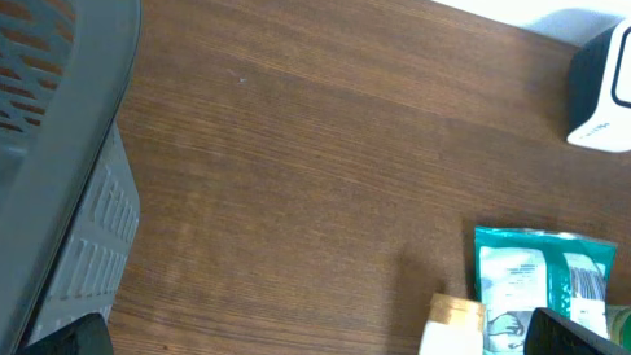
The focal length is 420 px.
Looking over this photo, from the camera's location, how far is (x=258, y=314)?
1.248 ft

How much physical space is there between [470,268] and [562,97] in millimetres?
254

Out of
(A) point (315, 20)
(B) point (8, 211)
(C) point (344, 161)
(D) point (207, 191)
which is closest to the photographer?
(B) point (8, 211)

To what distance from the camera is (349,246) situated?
41.3cm

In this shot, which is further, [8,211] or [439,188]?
[439,188]

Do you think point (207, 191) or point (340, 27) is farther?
point (340, 27)

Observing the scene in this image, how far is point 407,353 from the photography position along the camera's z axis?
15.56 inches

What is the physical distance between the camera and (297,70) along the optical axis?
45.5 cm

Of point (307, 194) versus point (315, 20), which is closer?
point (307, 194)

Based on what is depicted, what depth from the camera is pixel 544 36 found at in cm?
53.0

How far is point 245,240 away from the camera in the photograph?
39.6 cm

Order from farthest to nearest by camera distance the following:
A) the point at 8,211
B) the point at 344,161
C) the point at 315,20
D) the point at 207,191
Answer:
the point at 315,20
the point at 344,161
the point at 207,191
the point at 8,211

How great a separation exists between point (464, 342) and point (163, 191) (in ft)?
1.000

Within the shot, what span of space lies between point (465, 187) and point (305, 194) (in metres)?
0.178

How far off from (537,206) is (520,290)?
110 mm

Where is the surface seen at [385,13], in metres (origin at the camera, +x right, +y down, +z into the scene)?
(0.082, -0.192, 0.495)

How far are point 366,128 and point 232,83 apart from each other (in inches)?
5.79

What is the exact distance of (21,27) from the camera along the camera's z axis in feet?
0.700

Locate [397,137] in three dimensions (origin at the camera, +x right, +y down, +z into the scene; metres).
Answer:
(0.089, -0.043, 0.456)

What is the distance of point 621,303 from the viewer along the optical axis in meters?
0.453

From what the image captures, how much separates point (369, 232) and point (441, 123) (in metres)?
0.152

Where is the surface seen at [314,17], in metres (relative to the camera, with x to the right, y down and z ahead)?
(-0.001, -0.180, 0.476)

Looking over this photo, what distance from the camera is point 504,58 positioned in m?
0.511
